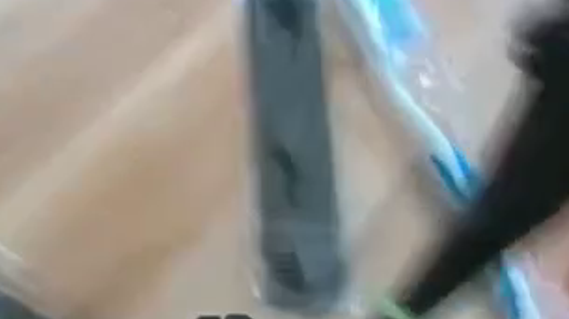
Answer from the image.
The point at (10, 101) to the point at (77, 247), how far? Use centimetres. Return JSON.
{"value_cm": 4.2}

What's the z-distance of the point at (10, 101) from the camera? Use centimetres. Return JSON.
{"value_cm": 15.0}

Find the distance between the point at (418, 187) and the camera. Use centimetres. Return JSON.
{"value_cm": 23.2}

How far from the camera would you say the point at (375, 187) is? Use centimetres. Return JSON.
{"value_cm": 21.9}

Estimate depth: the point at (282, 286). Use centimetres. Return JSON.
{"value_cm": 18.4}

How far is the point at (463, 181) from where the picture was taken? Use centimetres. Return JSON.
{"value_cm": 24.2}

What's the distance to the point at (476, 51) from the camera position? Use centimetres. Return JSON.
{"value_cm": 27.7}

